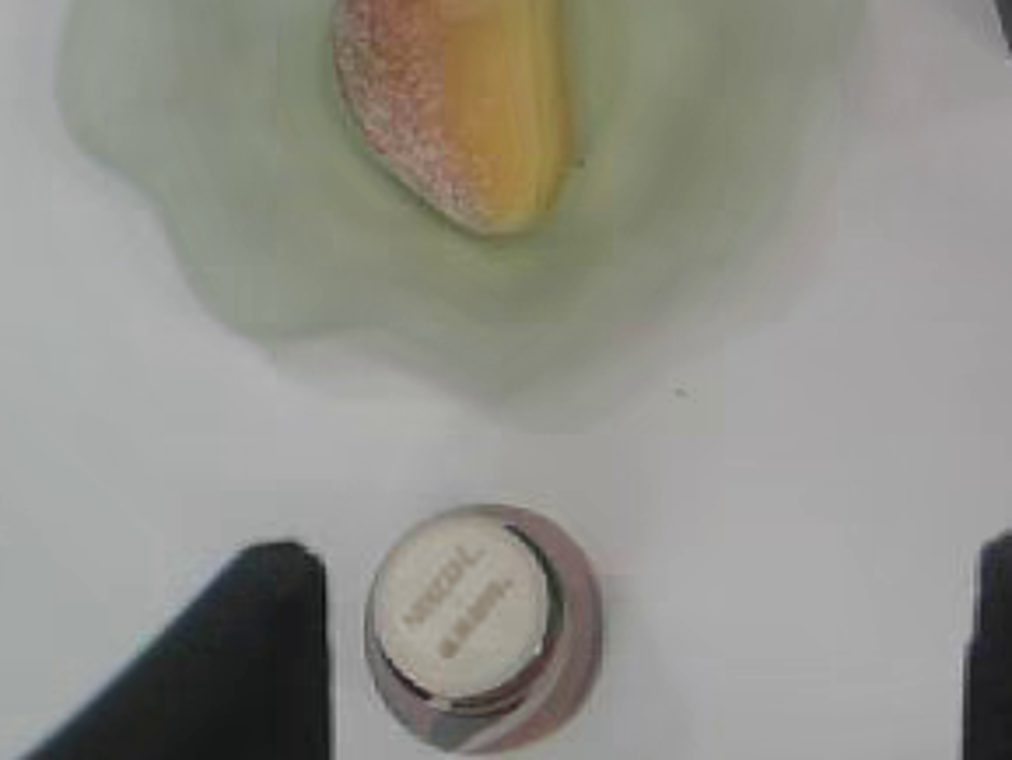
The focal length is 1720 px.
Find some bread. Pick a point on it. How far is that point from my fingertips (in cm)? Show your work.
Where the fingertips would meet: pixel (648, 664), depth ≈ 12.0 cm
Bread: pixel (446, 12), depth ≈ 46.0 cm
Ahead = object depth − fingertip depth = 46.0 − 12.0 = 34.0 cm
Right of the fingertips ≈ -4.8 cm
Down from the fingertips ≈ -8.5 cm
Straight-line distance = √(ahead² + right² + down²) = √(34.0² + (-4.8)² + (-8.5)²) = 35.4 cm
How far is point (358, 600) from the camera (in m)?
0.480
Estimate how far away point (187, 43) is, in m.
0.492
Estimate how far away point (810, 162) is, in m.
0.519
